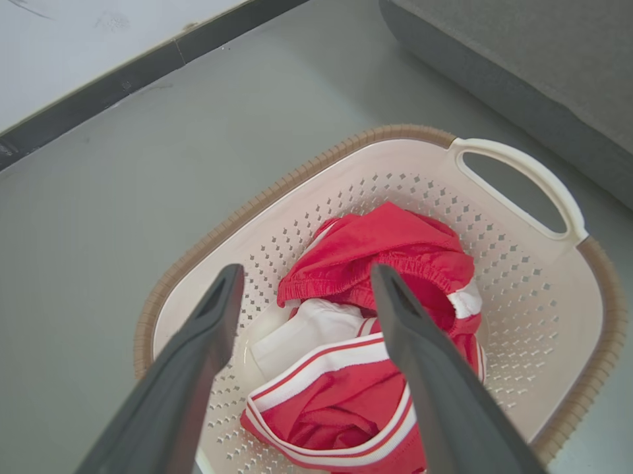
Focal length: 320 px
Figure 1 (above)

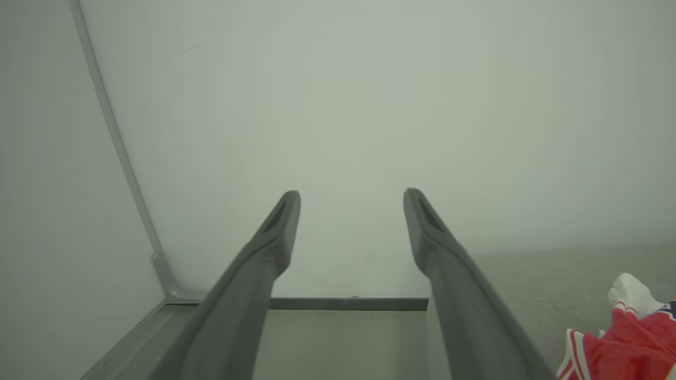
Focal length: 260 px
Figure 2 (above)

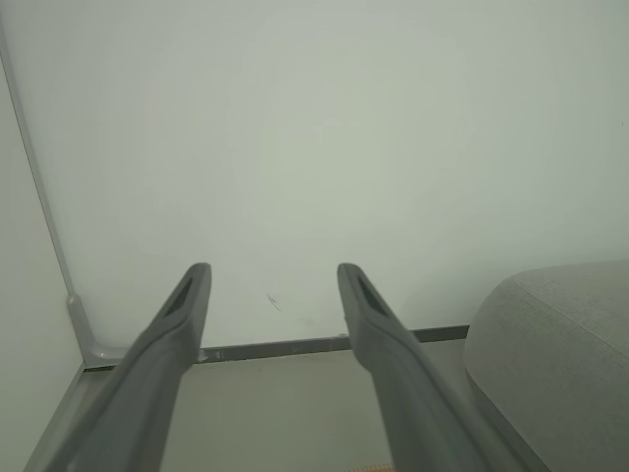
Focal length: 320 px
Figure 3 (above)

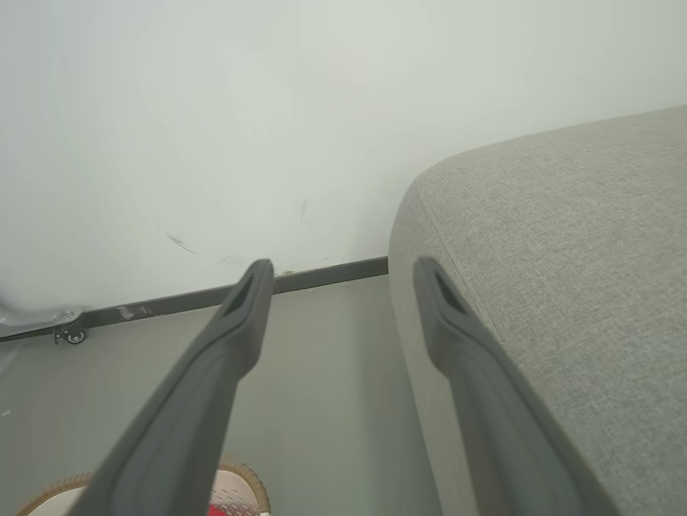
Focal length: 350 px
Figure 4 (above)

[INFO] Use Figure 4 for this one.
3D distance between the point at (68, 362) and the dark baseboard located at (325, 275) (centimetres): 63
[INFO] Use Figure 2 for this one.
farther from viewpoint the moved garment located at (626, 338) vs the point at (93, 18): point at (93, 18)
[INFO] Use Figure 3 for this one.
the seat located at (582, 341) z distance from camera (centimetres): 50
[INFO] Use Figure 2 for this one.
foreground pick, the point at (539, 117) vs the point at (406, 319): point at (539, 117)
